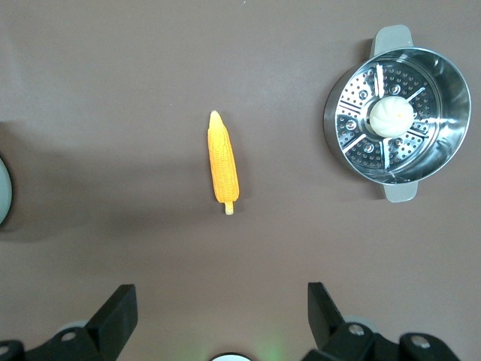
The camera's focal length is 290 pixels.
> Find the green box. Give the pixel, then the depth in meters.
Not in this picture.
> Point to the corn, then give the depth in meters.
(224, 164), 0.56 m
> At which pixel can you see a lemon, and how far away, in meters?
Not found.
